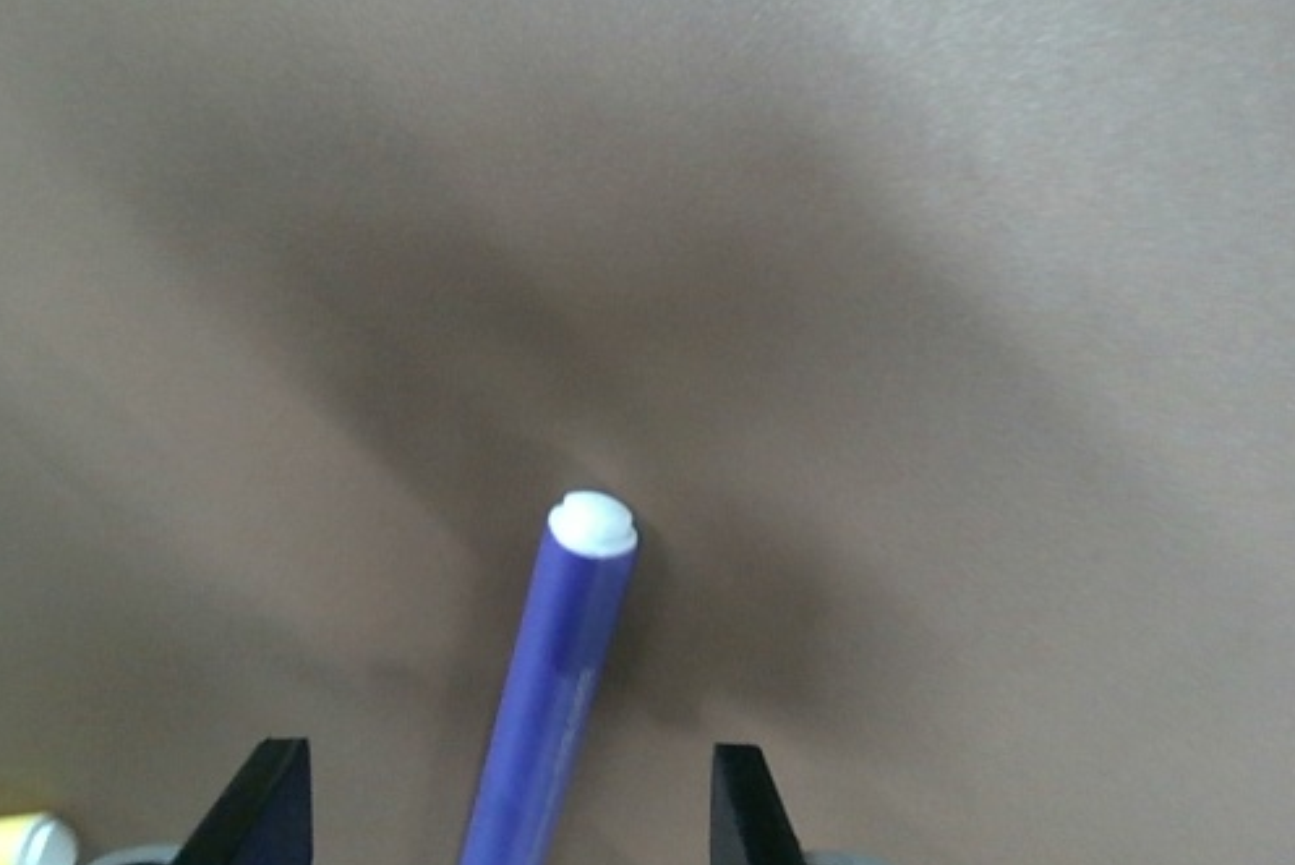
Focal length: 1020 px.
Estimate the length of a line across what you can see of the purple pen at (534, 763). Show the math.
Real size ≈ 1.5 cm
Endpoints: (489, 752), (568, 772)
Apparent size = √((568 − 489)² + (772 − 752)²) = 81 px
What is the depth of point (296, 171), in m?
0.162
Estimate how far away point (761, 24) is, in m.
0.144
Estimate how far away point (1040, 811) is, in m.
0.177
